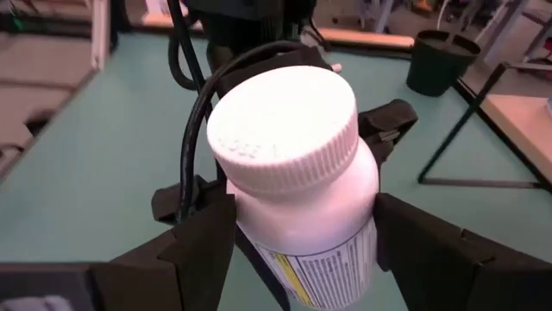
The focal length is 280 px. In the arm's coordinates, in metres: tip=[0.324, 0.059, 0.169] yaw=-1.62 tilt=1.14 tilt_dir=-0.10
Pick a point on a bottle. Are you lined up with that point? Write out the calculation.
Bottle: at (297, 164)
Spot straight below the gripper: (304, 204)
Gap right in the picture ≈ -0.008 m
Gap up in the picture ≈ -0.013 m (measured in the arm's xy plane; from this camera angle, the point appears above the landing spot)
Picture right, in the arm's axes = (cos(yaw), sin(yaw)) = (cos(-1.62), sin(-1.62)) = (-0.049, -0.999)
Picture up, in the arm's axes = (-sin(yaw), cos(yaw)) = (0.999, -0.049)
Move = gap right × picture right + gap up × picture up = -0.008 × (-0.049, -0.999) + (-0.013) × (0.999, -0.049) = (-0.013, 0.009) m
Target = tip + move = (0.324, 0.059) + (-0.013, 0.009) = (0.311, 0.068) m
Length of the move = √((-0.013)² + 0.009²) = 0.016 m
Lined up (within 0.02 m)? 0.016 < 0.02, so yes
